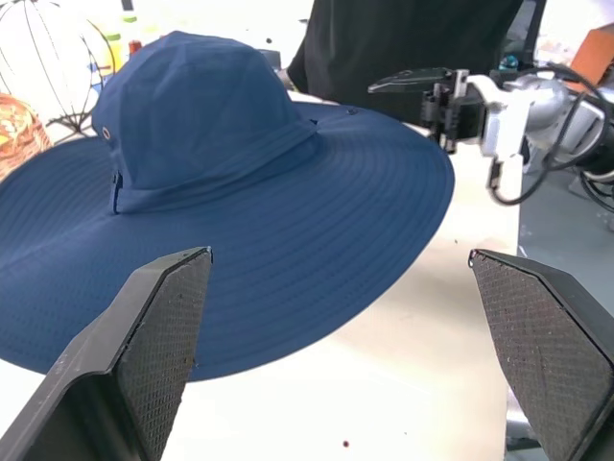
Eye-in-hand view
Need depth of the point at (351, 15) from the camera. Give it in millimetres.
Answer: The camera is 701 millimetres from the point at (351, 15).
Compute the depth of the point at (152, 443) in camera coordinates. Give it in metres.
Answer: Around 0.07 metres.
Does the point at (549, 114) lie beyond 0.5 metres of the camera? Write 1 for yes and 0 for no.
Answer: 0
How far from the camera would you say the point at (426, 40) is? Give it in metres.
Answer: About 0.67 metres from the camera.
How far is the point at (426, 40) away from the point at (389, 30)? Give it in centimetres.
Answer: The distance is about 7 centimetres.
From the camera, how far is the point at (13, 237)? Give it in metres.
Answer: It's 0.21 metres away.
